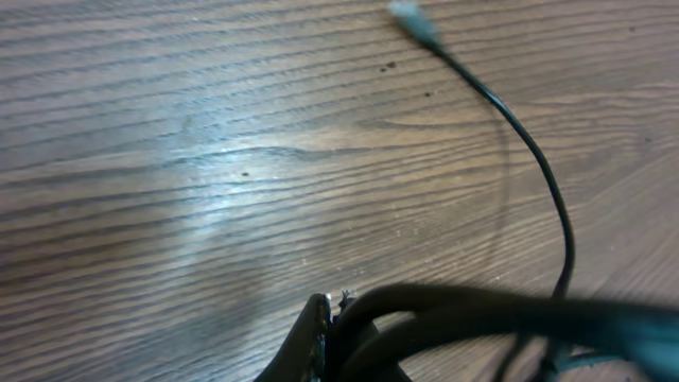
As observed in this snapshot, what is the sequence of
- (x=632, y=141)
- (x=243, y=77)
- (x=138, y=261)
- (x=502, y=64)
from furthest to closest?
(x=632, y=141)
(x=502, y=64)
(x=243, y=77)
(x=138, y=261)

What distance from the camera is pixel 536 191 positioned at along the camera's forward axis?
0.259 metres

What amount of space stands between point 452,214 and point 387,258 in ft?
0.182

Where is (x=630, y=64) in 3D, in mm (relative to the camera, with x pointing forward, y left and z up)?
(344, -293, 128)

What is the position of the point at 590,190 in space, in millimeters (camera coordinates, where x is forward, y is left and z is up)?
(296, -216, 1)

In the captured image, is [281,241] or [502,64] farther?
[502,64]

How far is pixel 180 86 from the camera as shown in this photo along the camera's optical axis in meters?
0.146

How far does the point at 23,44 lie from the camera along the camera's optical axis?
12.2 cm

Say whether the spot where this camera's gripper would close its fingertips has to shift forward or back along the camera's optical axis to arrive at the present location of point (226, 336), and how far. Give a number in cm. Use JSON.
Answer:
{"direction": "forward", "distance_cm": 5.5}

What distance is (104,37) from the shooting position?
0.439 feet

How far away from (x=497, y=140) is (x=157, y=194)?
213mm

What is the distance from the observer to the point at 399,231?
0.197 metres

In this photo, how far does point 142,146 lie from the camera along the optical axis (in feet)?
0.454

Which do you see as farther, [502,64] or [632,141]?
[632,141]

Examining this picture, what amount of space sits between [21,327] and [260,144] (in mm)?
109

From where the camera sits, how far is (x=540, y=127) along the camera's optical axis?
0.873ft

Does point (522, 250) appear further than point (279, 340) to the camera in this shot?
Yes

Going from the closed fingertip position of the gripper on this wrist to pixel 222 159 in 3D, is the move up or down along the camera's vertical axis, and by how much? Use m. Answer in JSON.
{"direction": "up", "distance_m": 0.048}

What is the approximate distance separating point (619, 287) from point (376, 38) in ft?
1.031

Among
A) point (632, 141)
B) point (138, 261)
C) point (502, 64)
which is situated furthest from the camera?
point (632, 141)

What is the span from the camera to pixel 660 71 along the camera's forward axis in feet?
1.236

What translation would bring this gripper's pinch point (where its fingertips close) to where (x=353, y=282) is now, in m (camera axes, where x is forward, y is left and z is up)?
(0.086, -0.008, -0.014)

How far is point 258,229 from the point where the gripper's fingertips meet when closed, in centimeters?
7.5

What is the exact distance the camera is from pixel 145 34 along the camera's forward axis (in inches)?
5.54

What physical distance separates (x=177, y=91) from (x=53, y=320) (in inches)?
3.85

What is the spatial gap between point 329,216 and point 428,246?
0.225ft

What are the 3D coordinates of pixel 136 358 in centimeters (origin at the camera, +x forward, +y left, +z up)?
(13.4, 8.0, -6.5)
